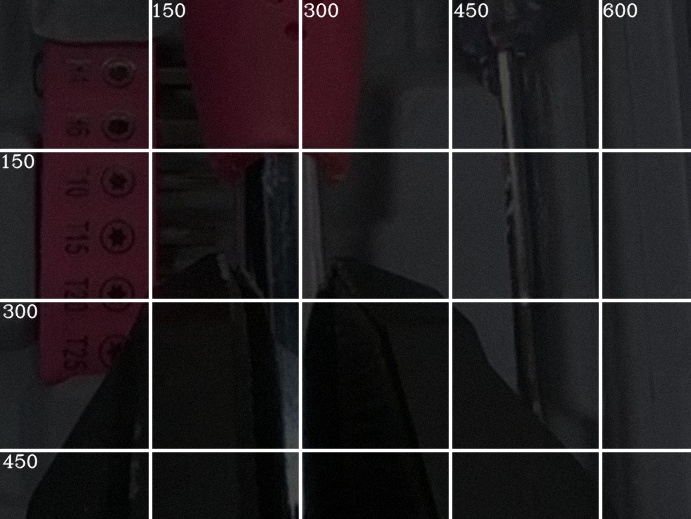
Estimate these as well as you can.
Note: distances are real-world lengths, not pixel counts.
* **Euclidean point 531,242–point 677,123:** 3 cm
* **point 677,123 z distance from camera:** 14 cm
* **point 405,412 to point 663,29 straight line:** 9 cm
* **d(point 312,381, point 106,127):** 5 cm
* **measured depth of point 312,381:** 9 cm
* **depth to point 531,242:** 14 cm
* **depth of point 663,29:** 14 cm
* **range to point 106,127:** 12 cm
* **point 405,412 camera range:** 7 cm
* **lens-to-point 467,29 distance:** 14 cm
